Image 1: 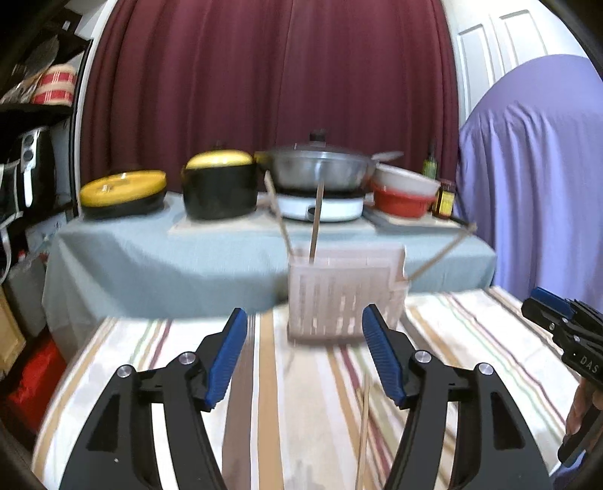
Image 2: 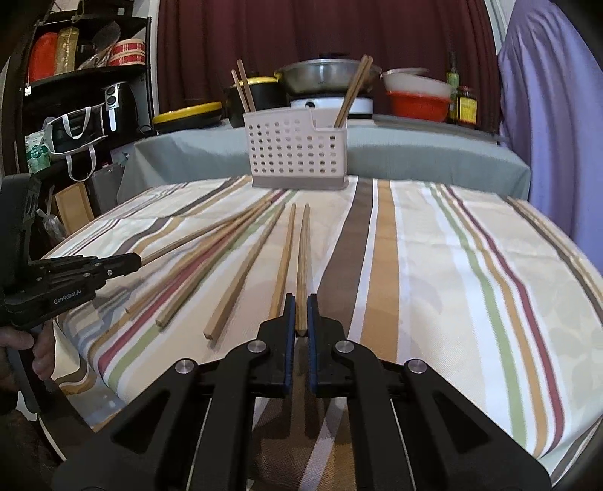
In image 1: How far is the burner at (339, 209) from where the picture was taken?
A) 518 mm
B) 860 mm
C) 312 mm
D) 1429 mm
A)
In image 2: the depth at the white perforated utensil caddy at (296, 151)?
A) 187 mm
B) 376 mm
B)
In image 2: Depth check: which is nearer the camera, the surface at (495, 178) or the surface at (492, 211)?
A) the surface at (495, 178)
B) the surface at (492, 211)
B)
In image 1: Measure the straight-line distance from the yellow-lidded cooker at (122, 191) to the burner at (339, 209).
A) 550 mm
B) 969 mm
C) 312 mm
A)
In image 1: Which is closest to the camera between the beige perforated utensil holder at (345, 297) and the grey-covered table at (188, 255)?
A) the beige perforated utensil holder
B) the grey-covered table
A)
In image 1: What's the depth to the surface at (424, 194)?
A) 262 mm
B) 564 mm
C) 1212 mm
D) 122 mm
B)
